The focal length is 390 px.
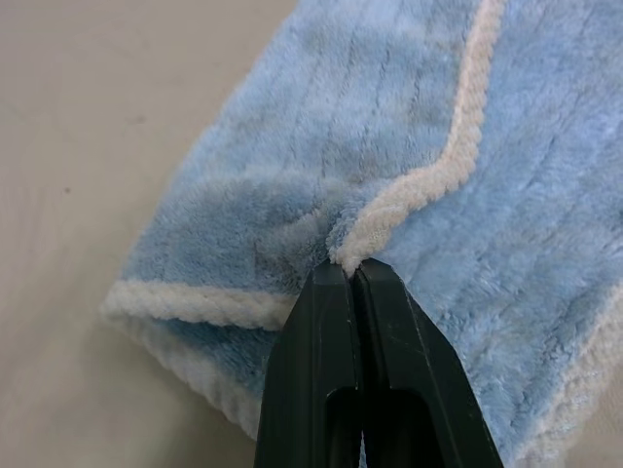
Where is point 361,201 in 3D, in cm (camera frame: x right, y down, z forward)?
(1.3, -0.9, 9.9)

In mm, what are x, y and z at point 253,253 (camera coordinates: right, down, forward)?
(-15, 4, 101)

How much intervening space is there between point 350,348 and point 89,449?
3.21 inches

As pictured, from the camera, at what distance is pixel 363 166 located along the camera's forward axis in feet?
0.36

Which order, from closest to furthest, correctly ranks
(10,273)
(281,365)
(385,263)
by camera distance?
(281,365)
(385,263)
(10,273)

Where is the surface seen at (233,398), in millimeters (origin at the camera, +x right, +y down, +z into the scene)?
(-19, 40, 93)

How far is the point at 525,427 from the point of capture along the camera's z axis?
84mm

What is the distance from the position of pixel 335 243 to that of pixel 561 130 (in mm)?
78

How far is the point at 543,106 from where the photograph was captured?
0.381ft

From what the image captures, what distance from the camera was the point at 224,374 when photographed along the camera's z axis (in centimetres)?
9.6

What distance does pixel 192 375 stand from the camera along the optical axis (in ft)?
0.32

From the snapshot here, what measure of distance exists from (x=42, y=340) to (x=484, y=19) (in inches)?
6.81

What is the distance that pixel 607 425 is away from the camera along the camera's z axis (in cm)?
8.4

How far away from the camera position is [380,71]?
127 mm

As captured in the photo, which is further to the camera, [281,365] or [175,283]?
[175,283]

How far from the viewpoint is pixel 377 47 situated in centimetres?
13.1

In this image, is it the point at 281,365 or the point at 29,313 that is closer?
the point at 281,365

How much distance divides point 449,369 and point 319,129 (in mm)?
81

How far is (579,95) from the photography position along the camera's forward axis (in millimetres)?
116

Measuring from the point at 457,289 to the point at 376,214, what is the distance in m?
0.03

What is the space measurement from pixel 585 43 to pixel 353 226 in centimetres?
10.2

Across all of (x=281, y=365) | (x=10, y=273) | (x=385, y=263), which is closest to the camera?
(x=281, y=365)

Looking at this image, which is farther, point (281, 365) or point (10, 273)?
point (10, 273)
